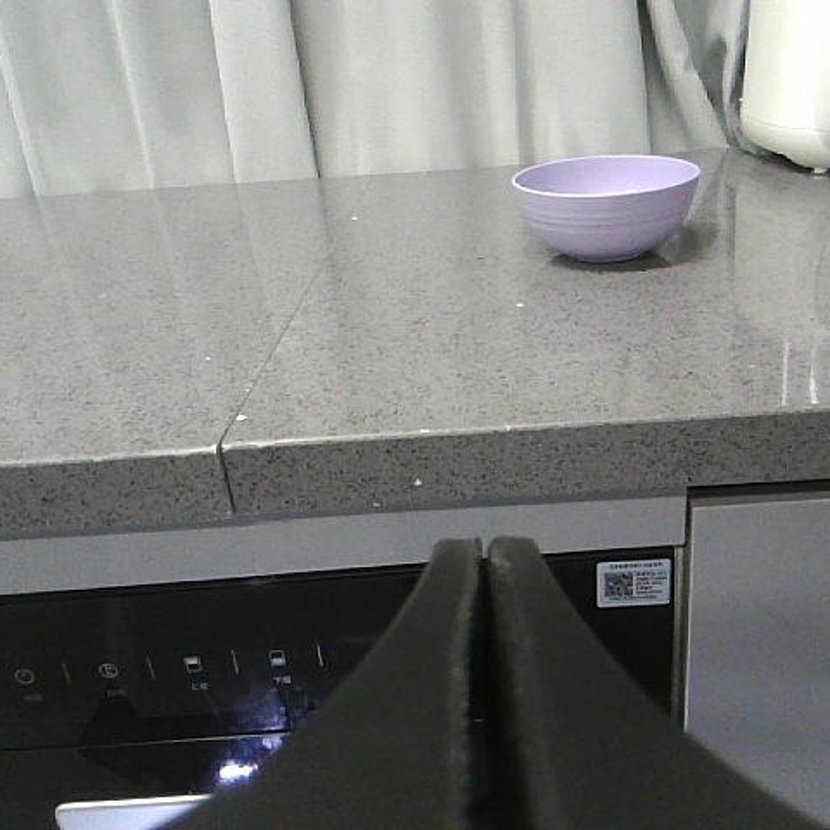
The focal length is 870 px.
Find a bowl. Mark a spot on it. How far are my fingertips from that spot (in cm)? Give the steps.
Where the fingertips would meet: pixel (487, 606), depth ≈ 12.0 cm
Bowl: pixel (600, 208), depth ≈ 57.4 cm
Ahead = object depth − fingertip depth = 57.4 − 12.0 = 45.4 cm
Right of the fingertips ≈ 7.6 cm
Down from the fingertips ≈ -15.0 cm
Total distance = √(ahead² + right² + down²) = √(45.4² + 7.6² + (-15.0)²) = 48.4 cm
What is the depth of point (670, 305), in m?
0.543
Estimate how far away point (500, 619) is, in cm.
9.8
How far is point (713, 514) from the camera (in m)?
0.450
